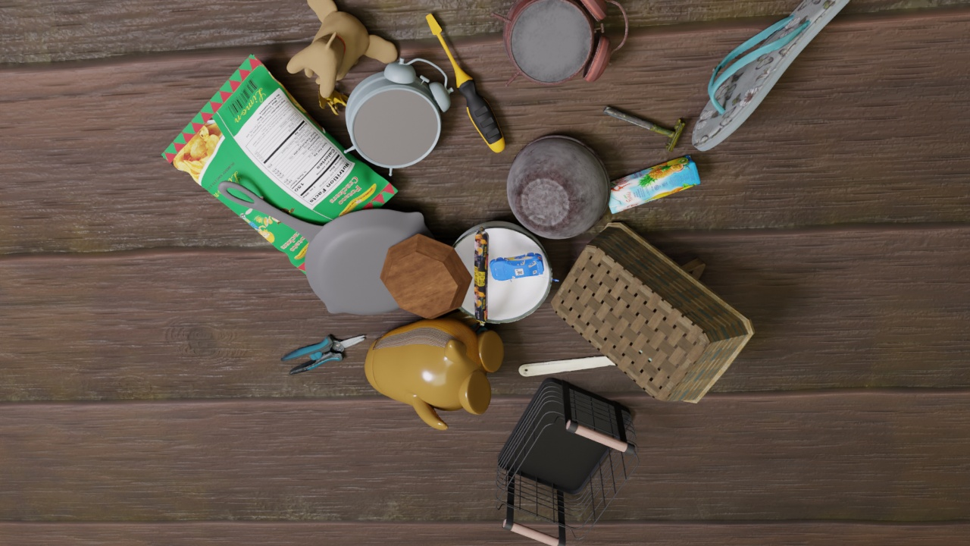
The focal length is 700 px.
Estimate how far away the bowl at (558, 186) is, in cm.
92.9
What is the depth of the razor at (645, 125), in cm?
92.1
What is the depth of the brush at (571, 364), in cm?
110.7
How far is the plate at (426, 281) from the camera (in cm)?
96.8
